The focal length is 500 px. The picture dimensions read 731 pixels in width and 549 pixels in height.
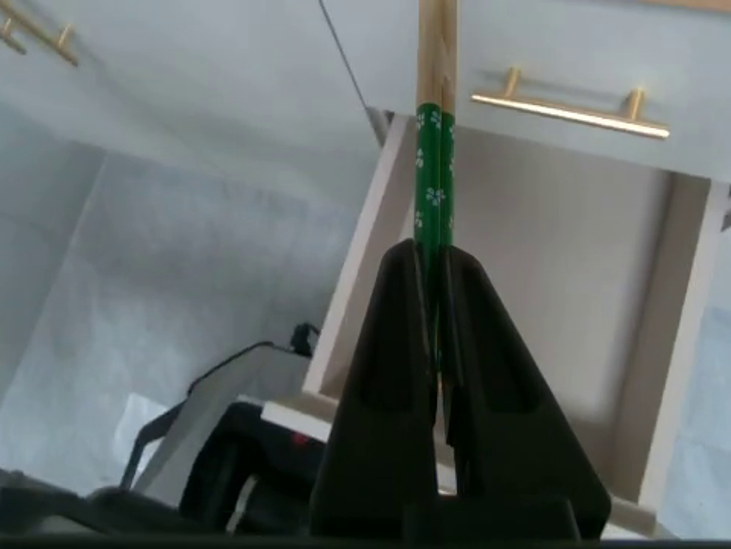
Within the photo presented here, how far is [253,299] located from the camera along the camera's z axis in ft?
3.586

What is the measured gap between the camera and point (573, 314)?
569 mm

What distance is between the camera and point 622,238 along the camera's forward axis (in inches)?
22.54

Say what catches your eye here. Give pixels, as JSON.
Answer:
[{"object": "chopstick", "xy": [431, 153]}]

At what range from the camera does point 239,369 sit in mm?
814

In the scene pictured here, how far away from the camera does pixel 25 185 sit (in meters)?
1.078

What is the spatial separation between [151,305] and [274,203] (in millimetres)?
369

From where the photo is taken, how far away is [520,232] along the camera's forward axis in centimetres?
60.5

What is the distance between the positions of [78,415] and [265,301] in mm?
529

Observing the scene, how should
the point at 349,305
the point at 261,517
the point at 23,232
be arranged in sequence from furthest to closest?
the point at 23,232 → the point at 261,517 → the point at 349,305

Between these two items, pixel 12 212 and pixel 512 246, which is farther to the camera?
pixel 12 212

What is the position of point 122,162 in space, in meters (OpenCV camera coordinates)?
(-0.584, -0.270, 1.234)

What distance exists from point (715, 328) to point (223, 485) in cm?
88.2

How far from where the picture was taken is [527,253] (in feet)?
1.959

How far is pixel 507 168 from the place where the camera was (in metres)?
0.627

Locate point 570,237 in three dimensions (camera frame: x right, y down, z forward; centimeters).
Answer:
(24.7, -4.5, 58.9)

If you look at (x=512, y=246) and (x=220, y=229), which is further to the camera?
(x=220, y=229)

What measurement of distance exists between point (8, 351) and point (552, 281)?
1191 mm
